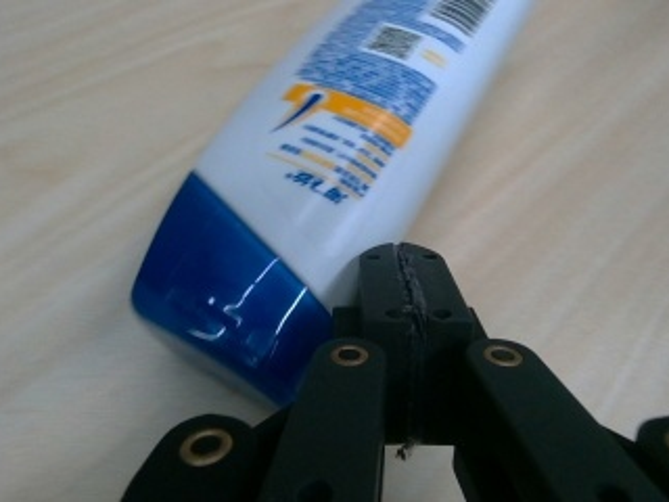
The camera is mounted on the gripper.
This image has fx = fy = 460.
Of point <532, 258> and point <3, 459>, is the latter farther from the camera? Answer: no
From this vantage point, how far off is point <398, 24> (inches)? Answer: 5.3 inches
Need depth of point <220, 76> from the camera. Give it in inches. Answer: 6.5 inches
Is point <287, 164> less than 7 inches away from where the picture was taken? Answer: yes
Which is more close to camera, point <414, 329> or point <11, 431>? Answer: point <414, 329>
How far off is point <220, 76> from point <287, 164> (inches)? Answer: 2.8 inches
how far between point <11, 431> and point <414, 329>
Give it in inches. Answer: 4.0 inches
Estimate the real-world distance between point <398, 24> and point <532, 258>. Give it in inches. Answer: 3.3 inches
